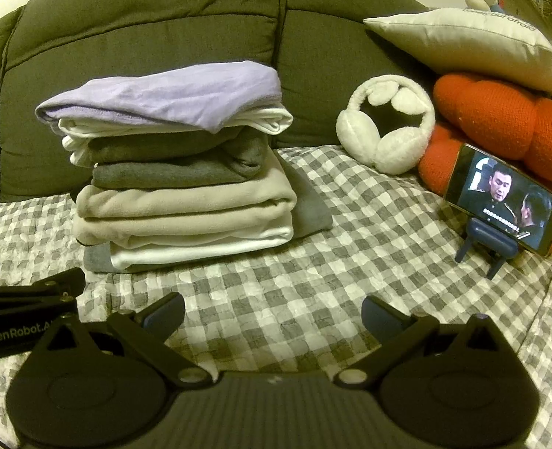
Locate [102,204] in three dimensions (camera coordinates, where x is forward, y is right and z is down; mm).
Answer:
(175, -129, -15)

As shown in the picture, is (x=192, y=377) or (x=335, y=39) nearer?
(x=192, y=377)

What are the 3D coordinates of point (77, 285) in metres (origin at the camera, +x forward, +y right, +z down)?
(0.116, -0.106, 0.032)

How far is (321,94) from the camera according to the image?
0.459 meters

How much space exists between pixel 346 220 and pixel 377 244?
55 millimetres

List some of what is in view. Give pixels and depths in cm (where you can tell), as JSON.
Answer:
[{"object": "cream pillow", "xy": [463, 37], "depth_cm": 26.6}, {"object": "blue stand", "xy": [492, 238], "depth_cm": 24.1}, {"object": "lilac garment", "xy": [168, 94], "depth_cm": 15.6}, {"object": "orange plush cushion", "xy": [499, 126]}]

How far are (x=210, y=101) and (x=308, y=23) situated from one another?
1.351 ft

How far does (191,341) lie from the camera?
205mm

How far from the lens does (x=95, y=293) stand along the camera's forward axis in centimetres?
22.2

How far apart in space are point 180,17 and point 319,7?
0.269 metres

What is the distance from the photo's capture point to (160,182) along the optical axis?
192 millimetres

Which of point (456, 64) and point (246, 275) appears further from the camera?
point (456, 64)

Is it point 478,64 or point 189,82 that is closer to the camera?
point 189,82

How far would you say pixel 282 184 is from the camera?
0.226 m

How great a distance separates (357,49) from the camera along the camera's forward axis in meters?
0.441

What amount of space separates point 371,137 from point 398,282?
24.8 cm

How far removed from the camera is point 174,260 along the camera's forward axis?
0.240m

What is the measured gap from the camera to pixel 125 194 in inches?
7.31
